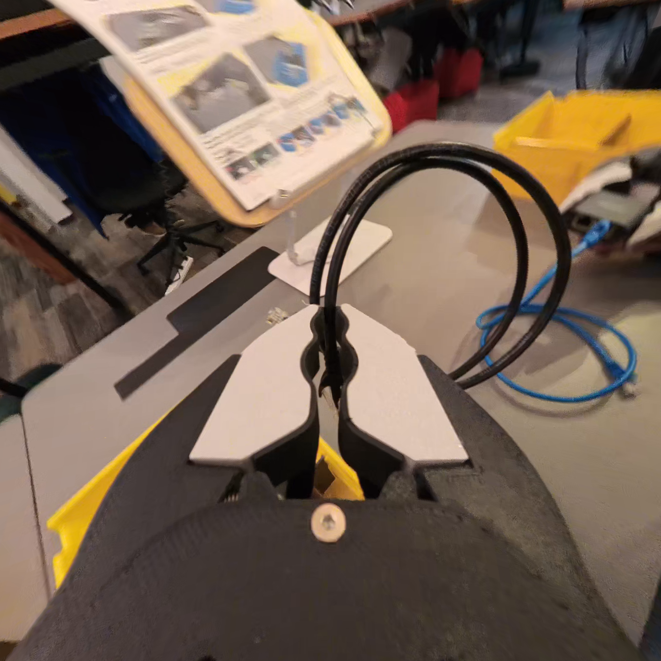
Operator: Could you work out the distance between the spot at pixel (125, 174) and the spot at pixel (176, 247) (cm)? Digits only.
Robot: 47.0
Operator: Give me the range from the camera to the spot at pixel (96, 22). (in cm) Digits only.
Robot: 34.4
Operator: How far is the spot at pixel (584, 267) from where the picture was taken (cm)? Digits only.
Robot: 40.8
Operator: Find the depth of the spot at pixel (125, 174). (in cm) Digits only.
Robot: 157.4
